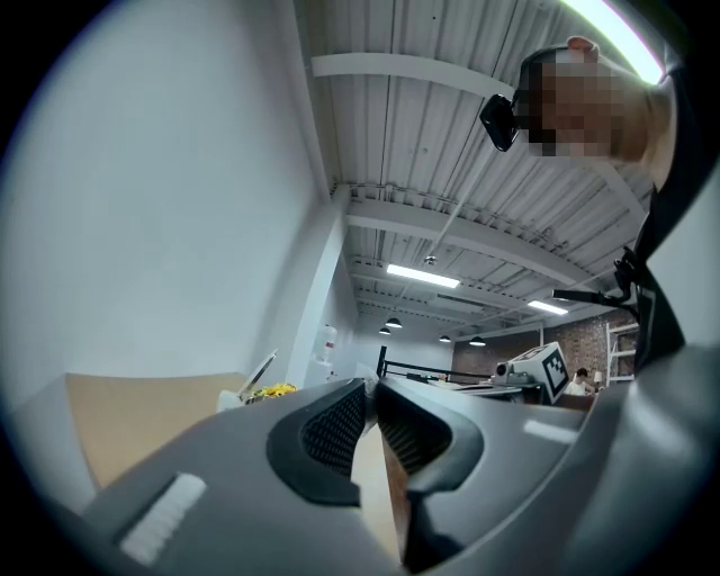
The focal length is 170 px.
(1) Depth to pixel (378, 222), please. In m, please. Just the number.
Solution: 1.8
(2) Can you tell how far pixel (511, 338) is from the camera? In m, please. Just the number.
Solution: 3.9
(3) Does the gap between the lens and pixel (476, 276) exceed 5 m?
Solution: No
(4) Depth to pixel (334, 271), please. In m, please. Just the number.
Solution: 2.8
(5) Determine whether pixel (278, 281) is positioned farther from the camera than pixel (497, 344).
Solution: No
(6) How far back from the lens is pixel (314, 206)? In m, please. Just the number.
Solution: 1.5
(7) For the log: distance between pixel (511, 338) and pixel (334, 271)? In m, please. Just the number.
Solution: 5.2
